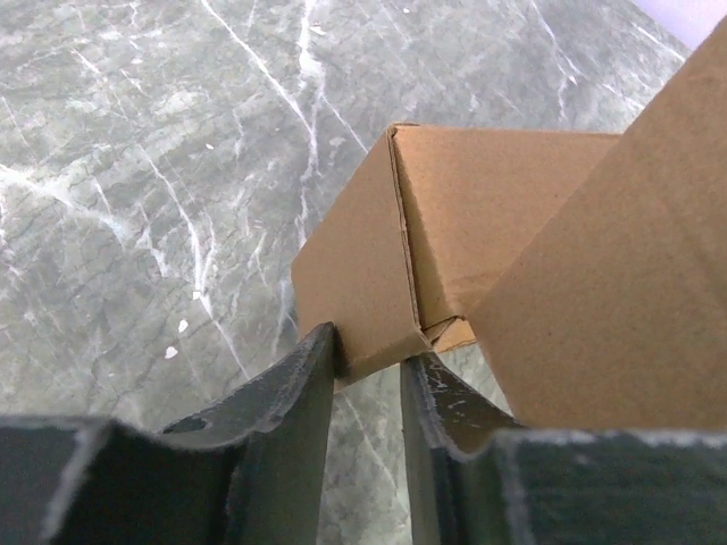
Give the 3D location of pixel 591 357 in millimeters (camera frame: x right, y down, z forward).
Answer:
(45, 17, 95)

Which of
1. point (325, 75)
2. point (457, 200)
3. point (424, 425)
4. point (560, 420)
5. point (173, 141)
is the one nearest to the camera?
point (424, 425)

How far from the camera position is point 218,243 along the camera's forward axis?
20.3 centimetres

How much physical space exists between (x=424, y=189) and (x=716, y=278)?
6.7 centimetres

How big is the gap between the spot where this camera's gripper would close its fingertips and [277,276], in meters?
0.07

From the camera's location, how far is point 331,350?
0.442 ft

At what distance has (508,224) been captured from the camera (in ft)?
0.42

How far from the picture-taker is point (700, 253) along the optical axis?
0.08 metres

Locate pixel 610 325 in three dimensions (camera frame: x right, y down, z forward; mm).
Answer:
(47, 10, 91)

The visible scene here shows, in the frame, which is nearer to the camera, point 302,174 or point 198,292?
point 198,292

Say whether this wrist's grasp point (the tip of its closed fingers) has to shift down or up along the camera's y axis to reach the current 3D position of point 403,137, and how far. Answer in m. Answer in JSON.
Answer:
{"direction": "up", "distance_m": 0.054}

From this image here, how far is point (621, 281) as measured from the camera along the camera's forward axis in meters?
0.09

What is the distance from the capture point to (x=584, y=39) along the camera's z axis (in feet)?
1.29

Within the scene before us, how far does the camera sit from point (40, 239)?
0.18 meters

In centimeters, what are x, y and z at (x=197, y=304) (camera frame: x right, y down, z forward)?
(-6.2, 1.2, 18.8)

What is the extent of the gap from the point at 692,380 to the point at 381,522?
12.5cm

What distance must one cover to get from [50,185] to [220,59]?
0.11 meters

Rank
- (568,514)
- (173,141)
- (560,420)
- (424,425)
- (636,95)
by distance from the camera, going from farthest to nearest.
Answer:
(636,95) > (173,141) > (560,420) > (424,425) > (568,514)

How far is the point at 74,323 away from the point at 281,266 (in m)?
0.08

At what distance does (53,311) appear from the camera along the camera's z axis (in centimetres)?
17.2

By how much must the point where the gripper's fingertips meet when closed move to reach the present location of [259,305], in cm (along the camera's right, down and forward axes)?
(-4.2, -0.5, 4.6)

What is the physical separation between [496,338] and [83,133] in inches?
7.47

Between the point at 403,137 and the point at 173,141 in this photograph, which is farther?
the point at 173,141

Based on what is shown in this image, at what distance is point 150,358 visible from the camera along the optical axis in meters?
0.17

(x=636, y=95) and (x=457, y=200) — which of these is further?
(x=636, y=95)

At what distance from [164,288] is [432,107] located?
7.29 inches

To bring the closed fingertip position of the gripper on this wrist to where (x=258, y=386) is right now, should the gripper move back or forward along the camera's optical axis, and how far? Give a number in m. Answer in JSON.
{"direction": "back", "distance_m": 0.054}
